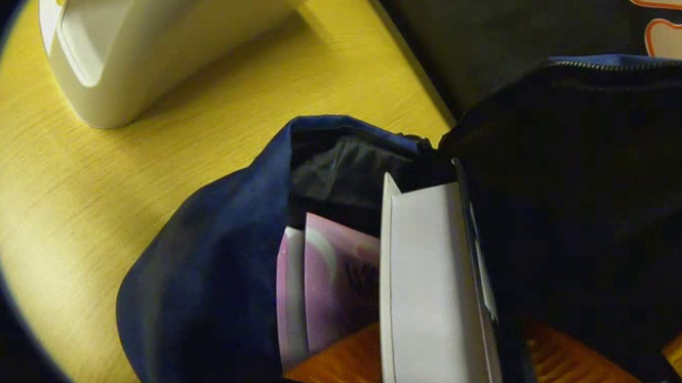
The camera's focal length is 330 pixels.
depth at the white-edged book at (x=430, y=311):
100 millimetres
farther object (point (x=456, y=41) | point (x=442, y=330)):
point (x=456, y=41)
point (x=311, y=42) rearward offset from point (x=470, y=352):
251 millimetres
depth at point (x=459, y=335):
91 millimetres
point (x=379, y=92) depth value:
394 millimetres
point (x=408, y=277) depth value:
113 millimetres
